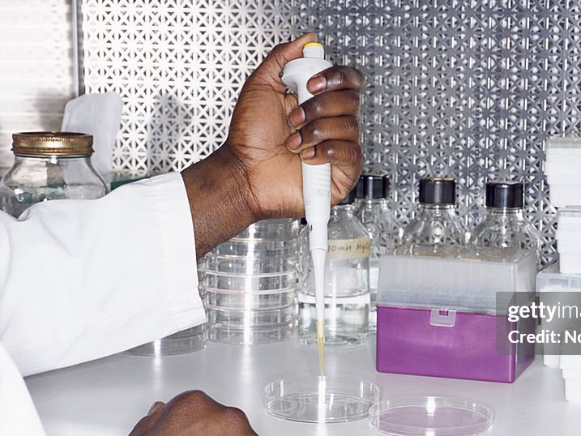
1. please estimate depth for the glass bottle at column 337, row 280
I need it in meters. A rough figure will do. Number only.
1.3
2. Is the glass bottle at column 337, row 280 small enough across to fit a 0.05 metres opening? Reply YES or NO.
NO
